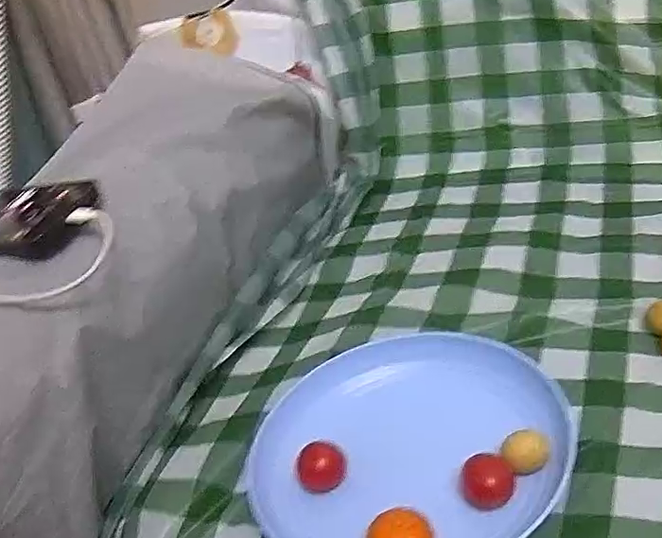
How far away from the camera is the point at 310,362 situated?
500 mm

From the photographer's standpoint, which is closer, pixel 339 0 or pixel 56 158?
pixel 56 158

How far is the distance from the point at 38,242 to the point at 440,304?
0.965 feet

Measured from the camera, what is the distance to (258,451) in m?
0.433

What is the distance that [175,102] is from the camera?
2.012 feet

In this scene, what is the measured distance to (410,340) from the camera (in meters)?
0.481

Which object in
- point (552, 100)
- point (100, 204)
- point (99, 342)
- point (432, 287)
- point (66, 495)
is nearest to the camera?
point (66, 495)

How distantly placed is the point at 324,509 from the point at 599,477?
0.163 m

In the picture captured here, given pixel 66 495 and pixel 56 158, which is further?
pixel 56 158

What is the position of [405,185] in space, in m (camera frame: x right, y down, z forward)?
(0.073, -0.086, 0.720)

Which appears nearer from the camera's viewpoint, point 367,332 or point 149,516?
point 149,516

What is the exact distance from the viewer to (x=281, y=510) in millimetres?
404

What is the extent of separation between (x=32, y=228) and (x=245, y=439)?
0.681 ft

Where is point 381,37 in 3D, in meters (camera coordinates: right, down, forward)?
(0.046, -0.252, 0.737)

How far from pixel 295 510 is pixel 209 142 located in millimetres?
320

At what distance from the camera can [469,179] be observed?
69.4 cm

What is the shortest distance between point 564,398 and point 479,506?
85mm

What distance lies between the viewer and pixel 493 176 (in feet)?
2.246

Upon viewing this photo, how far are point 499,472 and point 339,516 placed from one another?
0.098 metres

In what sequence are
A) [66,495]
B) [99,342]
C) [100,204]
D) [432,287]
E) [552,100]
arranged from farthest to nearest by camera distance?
[552,100], [432,287], [100,204], [99,342], [66,495]

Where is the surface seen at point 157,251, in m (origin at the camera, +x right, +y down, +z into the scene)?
(-0.126, -0.016, 0.507)

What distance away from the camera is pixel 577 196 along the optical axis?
62.3 cm

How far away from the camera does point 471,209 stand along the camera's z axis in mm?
648
